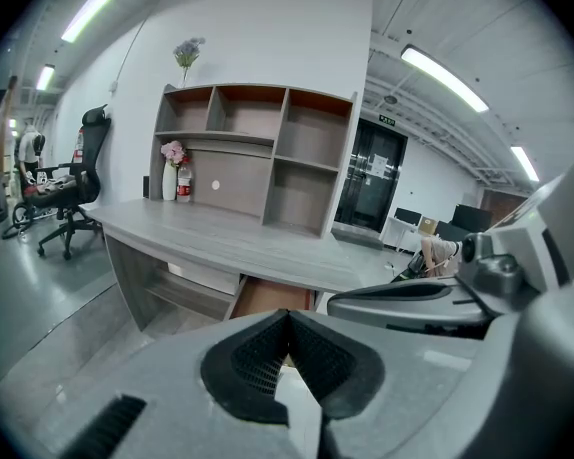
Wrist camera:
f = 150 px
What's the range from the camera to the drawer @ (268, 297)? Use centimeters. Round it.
Maybe 39 centimeters.

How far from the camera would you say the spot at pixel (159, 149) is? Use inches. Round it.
Estimated at 22 inches.

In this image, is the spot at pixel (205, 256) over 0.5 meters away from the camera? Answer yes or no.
No

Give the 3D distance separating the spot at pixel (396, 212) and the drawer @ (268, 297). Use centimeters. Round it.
Around 369 centimeters.

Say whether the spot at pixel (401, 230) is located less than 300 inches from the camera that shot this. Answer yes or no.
Yes

